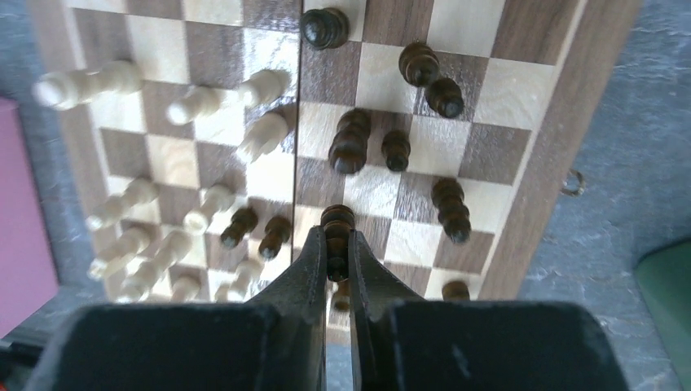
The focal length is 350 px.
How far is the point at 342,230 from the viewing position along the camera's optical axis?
141 millimetres

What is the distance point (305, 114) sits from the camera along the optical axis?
183 mm

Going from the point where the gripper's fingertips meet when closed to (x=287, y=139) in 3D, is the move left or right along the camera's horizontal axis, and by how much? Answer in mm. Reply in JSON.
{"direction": "left", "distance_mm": 29}

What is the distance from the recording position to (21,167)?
243mm

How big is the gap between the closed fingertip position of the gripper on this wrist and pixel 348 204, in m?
0.056

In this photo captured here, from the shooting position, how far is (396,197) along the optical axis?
199mm

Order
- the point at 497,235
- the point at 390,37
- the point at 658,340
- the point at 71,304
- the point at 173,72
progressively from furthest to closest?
the point at 71,304 → the point at 658,340 → the point at 497,235 → the point at 173,72 → the point at 390,37

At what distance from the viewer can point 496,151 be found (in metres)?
0.180

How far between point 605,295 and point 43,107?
399mm

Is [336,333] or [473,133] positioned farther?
[473,133]

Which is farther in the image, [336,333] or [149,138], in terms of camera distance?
[149,138]

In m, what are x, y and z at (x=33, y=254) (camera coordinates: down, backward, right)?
(0.045, -0.268, -0.239)

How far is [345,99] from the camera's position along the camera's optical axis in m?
0.177

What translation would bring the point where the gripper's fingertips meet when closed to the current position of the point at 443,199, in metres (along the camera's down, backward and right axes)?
(-0.016, -0.031, 0.053)

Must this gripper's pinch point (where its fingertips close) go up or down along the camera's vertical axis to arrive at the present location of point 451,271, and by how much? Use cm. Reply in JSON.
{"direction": "down", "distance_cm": 2.9}

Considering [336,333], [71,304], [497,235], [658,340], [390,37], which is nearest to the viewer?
[336,333]

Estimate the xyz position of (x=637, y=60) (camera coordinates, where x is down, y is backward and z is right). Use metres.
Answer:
(-0.069, -0.176, 0.149)

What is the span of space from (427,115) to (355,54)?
46 mm

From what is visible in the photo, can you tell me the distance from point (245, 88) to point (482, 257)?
16.1 centimetres

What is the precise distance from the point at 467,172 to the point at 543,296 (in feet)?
0.422

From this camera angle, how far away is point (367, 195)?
0.200 m

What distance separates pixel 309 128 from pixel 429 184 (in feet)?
0.236

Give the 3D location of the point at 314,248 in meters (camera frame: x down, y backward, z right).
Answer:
(0.017, -0.118, -0.010)

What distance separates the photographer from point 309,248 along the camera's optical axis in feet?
0.387

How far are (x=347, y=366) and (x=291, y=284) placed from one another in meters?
0.253

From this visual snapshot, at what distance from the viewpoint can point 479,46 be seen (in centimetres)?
15.9

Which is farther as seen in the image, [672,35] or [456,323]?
[672,35]
